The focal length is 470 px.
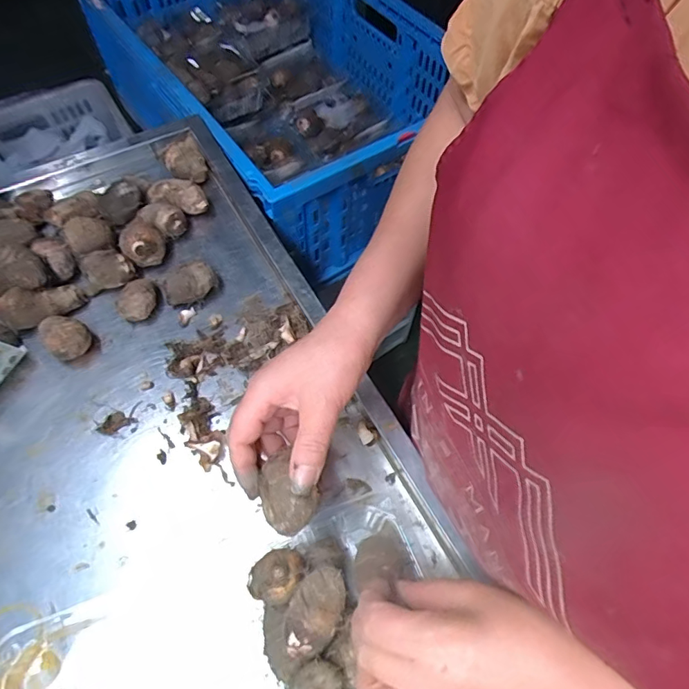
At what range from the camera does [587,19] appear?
0.527ft

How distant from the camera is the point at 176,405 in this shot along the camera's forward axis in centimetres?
41.4

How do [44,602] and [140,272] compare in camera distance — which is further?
[140,272]

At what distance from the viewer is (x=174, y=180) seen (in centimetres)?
48.6

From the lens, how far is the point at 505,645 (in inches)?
9.11

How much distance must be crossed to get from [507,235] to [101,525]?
0.364 metres

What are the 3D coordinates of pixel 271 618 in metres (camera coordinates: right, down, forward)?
(-0.049, 0.186, 0.320)

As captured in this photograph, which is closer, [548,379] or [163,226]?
[548,379]

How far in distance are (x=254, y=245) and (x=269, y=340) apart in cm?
11.6

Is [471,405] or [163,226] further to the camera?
[163,226]

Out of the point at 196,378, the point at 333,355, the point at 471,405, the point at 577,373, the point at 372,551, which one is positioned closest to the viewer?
the point at 577,373

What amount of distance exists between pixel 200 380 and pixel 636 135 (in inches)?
14.65

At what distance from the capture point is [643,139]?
139 millimetres

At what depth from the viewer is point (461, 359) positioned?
219mm

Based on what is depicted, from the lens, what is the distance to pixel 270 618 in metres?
0.321

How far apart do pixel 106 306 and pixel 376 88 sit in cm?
60.5

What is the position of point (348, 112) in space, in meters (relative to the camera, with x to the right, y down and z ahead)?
(0.008, -0.394, 0.803)

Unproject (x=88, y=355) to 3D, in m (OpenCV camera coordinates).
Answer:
(-0.232, 0.010, 0.431)

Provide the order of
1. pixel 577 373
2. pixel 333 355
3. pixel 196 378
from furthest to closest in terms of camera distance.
pixel 196 378 > pixel 333 355 > pixel 577 373

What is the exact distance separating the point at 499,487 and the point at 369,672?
0.134 metres

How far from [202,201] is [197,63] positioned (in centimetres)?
36.6

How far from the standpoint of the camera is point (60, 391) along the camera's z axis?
0.419 m

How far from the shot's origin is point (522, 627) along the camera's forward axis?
0.236m
